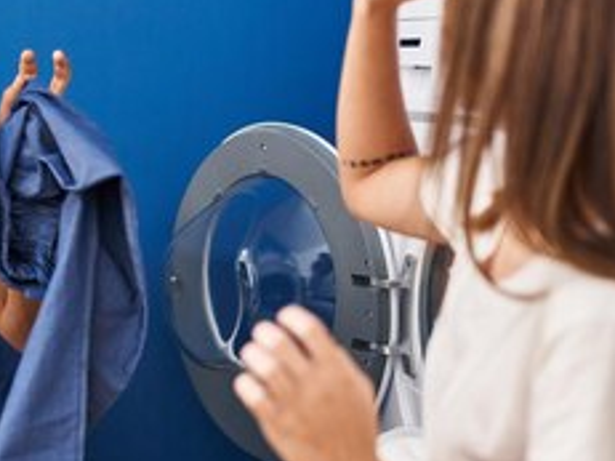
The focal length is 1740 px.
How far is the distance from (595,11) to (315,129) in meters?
2.10

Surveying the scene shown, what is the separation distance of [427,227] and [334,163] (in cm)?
99

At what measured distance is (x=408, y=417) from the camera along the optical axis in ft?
7.86

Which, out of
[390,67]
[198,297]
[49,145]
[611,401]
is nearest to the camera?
[611,401]

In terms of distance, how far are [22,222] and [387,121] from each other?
84cm

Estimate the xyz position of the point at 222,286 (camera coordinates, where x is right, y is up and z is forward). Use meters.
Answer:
(-0.13, -0.09, 2.75)

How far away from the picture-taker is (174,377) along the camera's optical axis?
9.97 feet

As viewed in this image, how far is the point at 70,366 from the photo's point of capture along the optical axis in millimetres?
2124

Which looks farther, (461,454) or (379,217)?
(379,217)

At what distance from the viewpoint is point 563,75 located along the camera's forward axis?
3.31 ft

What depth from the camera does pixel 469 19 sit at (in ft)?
3.43

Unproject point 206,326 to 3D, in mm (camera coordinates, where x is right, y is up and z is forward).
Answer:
(-160, -152, 2764)

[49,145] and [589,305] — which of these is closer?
[589,305]

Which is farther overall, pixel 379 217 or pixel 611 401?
pixel 379 217

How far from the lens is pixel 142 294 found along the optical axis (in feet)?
7.12

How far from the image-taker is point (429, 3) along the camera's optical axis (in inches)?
95.4

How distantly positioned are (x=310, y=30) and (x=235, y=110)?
194 mm

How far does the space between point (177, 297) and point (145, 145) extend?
311 millimetres

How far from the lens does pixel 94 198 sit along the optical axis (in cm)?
215

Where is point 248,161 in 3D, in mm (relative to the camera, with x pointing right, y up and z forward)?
(-89, 105, 2657)

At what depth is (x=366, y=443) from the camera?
3.43 feet

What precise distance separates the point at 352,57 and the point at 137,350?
2.72ft

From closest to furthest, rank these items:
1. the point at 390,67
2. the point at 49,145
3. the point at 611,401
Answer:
the point at 611,401 < the point at 390,67 < the point at 49,145
